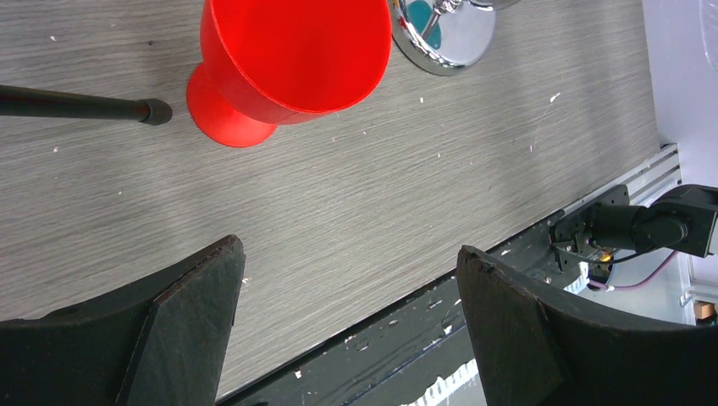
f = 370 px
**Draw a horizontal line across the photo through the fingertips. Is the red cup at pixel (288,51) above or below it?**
above

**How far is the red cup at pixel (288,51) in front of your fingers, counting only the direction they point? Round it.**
13 centimetres

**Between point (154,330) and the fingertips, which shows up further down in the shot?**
point (154,330)

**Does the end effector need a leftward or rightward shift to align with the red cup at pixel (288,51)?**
left

